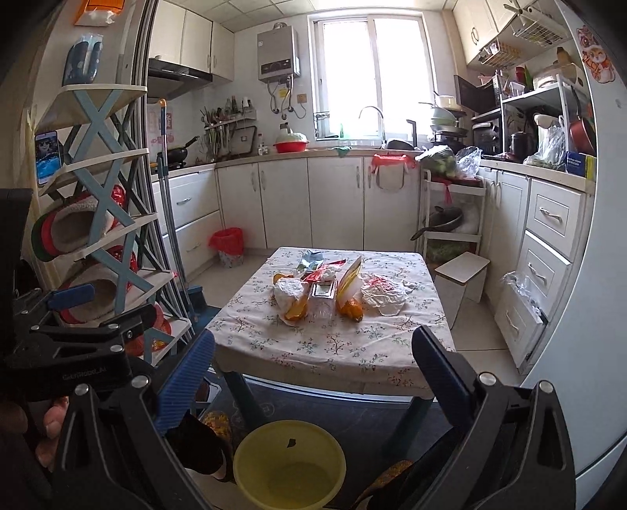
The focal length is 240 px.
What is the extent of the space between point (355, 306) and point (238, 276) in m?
1.28

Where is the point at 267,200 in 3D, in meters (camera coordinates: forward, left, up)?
(1.689, 0.331, 0.452)

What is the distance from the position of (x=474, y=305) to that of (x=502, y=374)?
0.49 m

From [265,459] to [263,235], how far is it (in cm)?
156.8

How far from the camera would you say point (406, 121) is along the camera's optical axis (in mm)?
1557

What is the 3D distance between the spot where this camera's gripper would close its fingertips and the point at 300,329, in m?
0.35

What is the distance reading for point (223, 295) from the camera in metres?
1.41

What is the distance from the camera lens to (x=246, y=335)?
446mm

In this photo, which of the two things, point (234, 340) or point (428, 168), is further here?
point (428, 168)

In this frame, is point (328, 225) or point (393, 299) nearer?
point (393, 299)

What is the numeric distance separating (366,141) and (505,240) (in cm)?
139.8

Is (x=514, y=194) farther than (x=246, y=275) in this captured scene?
No

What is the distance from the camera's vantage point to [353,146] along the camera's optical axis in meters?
1.85

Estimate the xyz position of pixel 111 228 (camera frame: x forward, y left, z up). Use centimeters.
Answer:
(39.4, 45.3, 7.6)

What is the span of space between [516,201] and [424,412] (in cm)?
94.9

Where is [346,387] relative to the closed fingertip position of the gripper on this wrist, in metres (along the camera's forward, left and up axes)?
(0.248, -0.056, -0.180)

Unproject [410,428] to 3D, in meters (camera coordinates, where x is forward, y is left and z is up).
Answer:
(0.440, -0.232, -0.394)

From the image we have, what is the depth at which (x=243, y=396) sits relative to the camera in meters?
0.54

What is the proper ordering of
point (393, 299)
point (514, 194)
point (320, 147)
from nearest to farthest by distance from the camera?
point (393, 299) → point (514, 194) → point (320, 147)

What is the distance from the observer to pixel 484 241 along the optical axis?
112.2cm

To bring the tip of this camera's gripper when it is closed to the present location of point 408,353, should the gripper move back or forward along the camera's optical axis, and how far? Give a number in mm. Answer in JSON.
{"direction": "forward", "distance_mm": 244}

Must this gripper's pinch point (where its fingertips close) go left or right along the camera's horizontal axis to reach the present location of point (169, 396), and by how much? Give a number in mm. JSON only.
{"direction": "left", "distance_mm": 51}

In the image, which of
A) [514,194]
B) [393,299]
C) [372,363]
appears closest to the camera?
[372,363]

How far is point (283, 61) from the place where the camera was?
1.50 m

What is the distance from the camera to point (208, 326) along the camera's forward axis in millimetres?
469

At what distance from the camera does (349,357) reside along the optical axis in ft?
1.26

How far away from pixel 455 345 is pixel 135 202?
1.27 m
